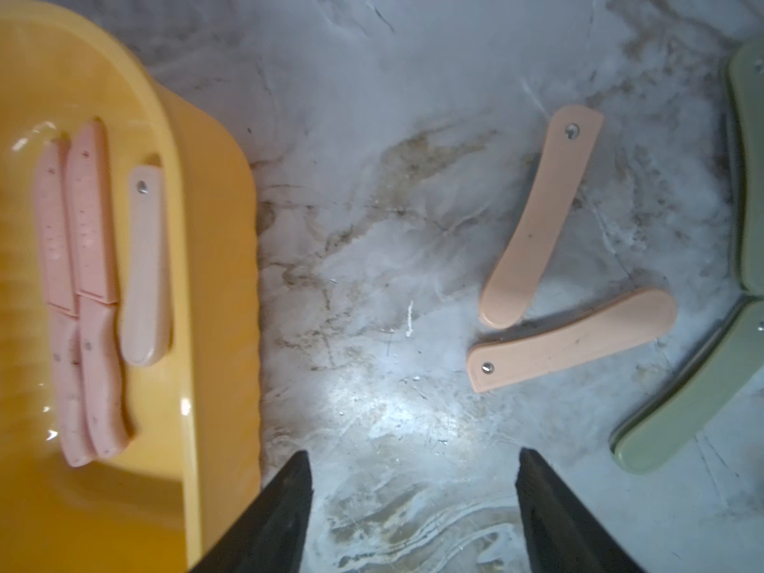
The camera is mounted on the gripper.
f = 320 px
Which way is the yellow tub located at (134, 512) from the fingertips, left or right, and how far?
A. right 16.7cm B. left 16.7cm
B
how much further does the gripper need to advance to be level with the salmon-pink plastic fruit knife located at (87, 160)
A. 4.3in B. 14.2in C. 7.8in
A
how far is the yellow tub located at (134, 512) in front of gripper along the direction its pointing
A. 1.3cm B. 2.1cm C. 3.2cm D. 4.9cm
D
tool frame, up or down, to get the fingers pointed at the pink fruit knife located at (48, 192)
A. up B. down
A
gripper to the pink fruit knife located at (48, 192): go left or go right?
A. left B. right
A
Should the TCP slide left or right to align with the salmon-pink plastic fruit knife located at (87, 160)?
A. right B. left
B
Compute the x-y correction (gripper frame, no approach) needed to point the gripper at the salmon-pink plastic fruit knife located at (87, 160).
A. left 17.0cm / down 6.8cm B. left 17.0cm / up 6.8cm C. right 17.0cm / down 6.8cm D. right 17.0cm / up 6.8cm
B
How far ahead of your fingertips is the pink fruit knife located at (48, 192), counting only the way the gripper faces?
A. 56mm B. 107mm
B
